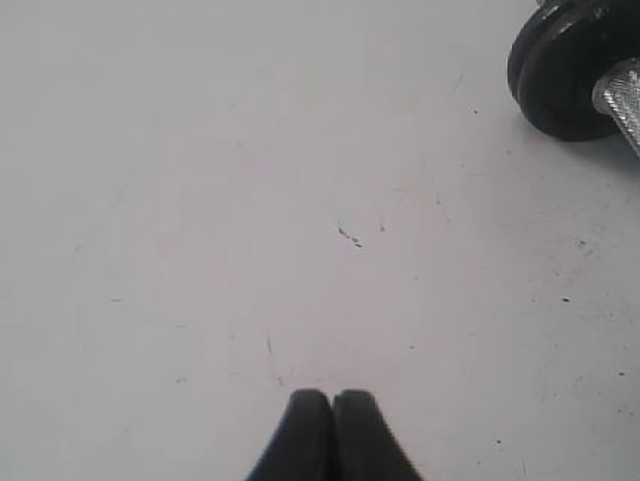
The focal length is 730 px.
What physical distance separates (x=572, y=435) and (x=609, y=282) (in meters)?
0.084

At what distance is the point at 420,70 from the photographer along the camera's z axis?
1.350ft

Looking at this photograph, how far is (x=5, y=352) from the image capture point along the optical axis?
24.1cm

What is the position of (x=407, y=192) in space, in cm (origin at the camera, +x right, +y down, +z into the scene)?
(3.9, -2.1, 33.0)

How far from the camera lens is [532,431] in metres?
0.245

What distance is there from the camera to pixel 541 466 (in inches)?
9.26

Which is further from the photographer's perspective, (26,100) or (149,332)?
(26,100)

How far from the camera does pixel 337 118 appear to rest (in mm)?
368

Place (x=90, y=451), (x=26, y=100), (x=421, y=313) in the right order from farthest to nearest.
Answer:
(x=26, y=100), (x=421, y=313), (x=90, y=451)

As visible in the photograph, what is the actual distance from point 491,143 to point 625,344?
128 millimetres

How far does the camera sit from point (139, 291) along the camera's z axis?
0.876 feet

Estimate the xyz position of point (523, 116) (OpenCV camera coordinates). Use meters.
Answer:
(0.108, -0.066, 0.391)

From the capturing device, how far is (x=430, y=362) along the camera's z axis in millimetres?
260

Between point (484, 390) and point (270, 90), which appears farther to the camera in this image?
point (270, 90)

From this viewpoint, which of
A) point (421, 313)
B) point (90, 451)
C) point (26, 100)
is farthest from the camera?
point (26, 100)

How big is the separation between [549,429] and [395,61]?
239 millimetres

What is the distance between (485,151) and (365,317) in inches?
5.26

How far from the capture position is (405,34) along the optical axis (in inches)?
17.32

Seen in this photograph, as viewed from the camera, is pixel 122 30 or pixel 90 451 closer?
pixel 90 451

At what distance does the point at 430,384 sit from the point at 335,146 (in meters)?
0.139

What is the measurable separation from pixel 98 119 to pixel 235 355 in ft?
0.492

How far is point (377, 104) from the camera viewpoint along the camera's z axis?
0.381m

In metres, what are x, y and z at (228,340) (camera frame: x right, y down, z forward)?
(-0.032, 0.035, 0.256)
